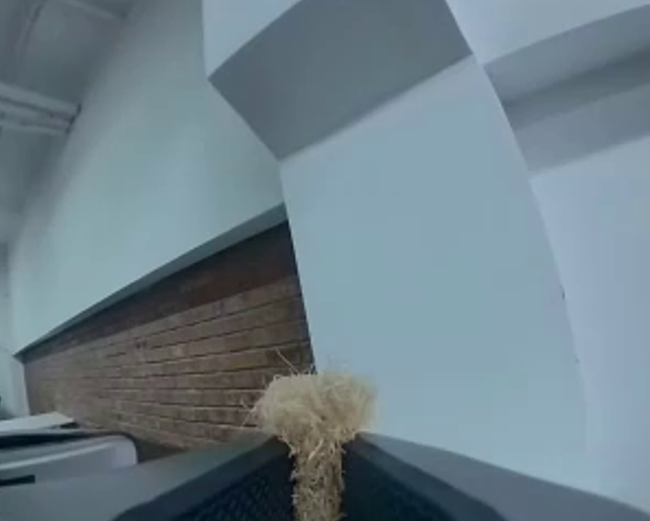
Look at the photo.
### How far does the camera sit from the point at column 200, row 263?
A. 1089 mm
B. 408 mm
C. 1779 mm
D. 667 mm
A

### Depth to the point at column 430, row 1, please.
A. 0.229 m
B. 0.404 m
B

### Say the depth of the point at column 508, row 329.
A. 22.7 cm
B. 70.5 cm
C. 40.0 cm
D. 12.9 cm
C

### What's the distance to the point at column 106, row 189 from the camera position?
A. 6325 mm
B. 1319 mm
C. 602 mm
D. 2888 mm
B

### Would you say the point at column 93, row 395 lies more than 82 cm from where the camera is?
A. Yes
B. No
A

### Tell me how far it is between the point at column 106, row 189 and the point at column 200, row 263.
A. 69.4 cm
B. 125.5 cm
A

